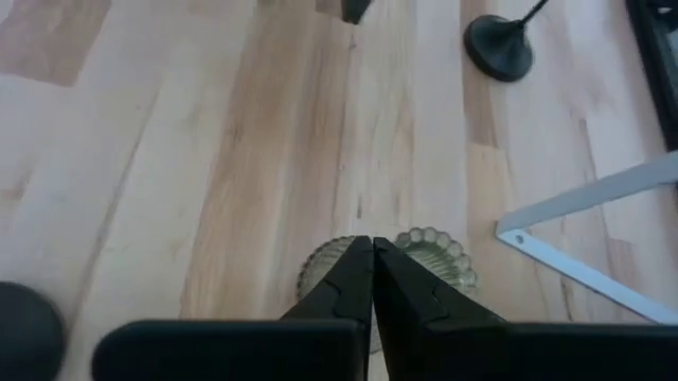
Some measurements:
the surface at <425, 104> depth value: 27.2 centimetres
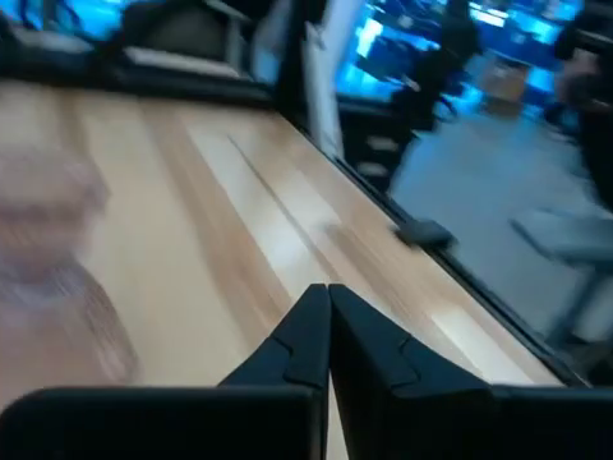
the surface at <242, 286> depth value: 23.5 centimetres
